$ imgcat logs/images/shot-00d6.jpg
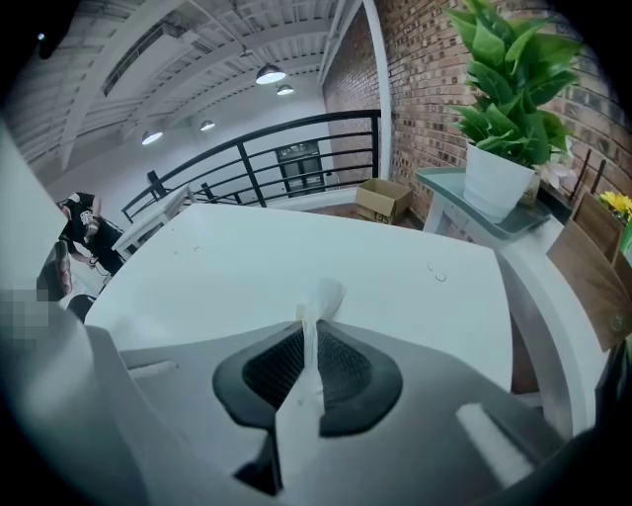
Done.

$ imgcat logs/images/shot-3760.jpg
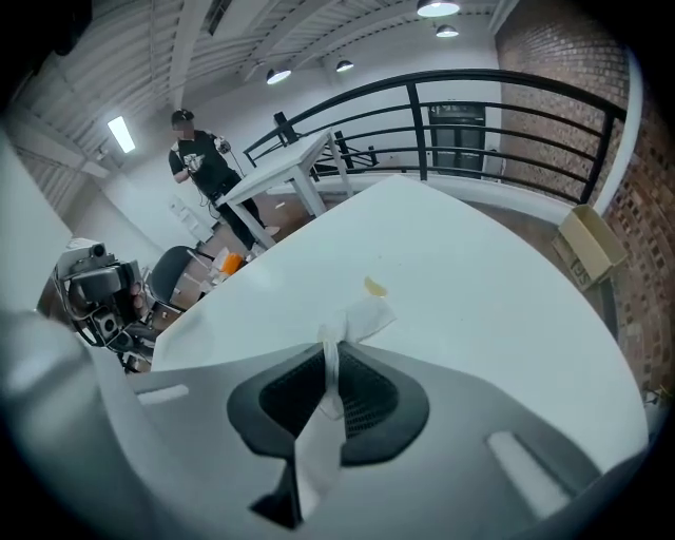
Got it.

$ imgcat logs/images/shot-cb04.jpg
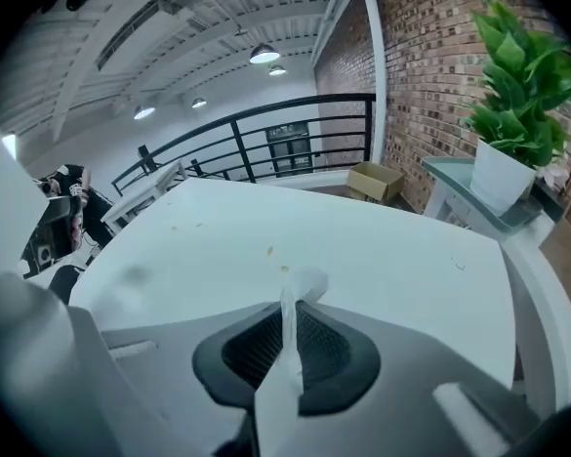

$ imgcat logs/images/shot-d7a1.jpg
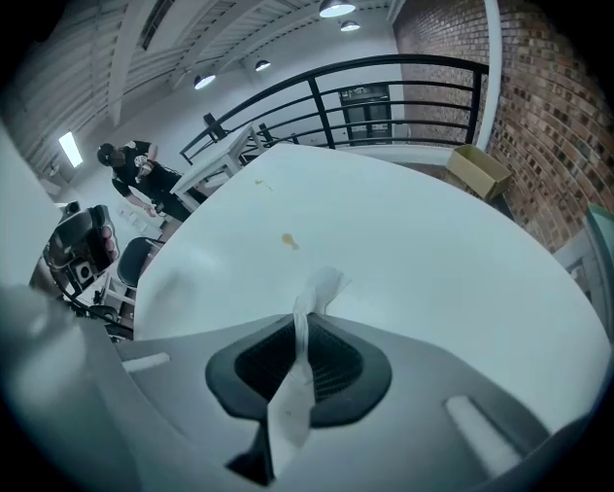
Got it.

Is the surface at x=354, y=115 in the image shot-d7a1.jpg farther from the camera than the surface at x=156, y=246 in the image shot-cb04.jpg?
yes
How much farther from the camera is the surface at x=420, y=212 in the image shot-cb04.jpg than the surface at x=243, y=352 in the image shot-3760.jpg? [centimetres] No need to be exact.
75 centimeters
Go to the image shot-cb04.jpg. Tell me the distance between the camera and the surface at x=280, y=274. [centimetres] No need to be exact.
around 14 centimeters
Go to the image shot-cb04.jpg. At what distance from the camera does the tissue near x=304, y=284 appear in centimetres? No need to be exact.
around 13 centimeters
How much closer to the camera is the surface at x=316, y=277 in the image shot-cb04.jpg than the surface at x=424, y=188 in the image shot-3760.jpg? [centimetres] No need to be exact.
5 centimeters
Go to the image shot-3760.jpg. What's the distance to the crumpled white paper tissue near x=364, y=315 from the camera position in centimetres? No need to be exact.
around 12 centimeters
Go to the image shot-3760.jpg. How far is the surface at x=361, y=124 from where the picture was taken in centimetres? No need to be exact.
around 366 centimeters
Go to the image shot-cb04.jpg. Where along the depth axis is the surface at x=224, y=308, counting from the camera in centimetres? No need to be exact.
around 13 centimeters
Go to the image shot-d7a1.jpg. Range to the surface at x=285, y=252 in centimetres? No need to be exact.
around 16 centimeters
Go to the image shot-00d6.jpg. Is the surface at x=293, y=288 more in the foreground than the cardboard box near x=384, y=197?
yes
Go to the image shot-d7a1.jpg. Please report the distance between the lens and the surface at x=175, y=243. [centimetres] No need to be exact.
around 28 centimeters
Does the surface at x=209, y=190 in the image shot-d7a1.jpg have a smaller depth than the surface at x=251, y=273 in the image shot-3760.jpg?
no
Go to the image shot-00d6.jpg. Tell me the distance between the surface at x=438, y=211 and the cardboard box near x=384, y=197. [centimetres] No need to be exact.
around 88 centimeters
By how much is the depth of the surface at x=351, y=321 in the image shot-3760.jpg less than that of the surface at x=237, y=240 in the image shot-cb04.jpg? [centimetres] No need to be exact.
5 centimeters
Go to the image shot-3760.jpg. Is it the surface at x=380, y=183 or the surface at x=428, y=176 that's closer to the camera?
the surface at x=380, y=183
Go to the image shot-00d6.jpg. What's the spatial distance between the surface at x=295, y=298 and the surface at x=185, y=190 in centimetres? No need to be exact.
around 163 centimeters
